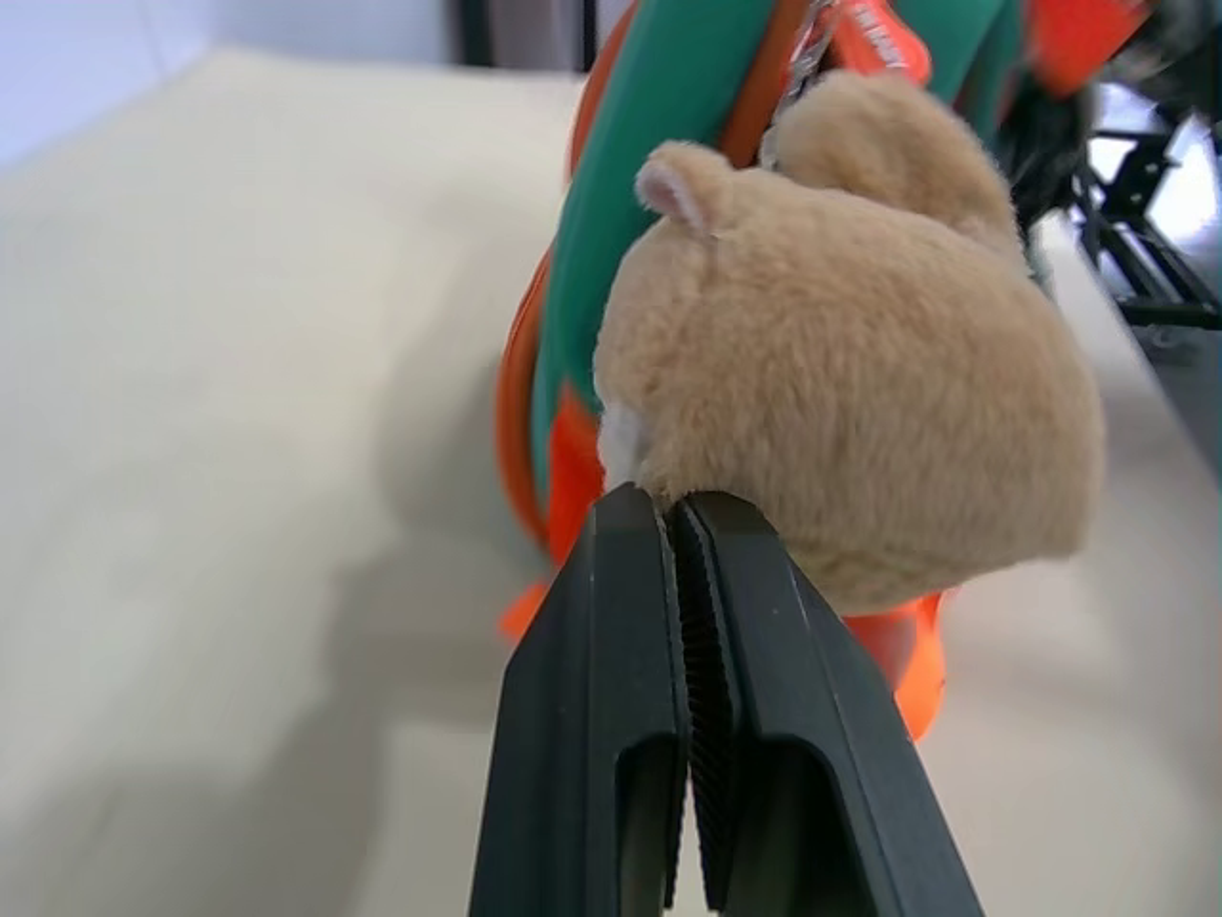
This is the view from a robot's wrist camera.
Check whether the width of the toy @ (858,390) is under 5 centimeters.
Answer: no
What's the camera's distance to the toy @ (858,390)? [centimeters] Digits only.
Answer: 9.5
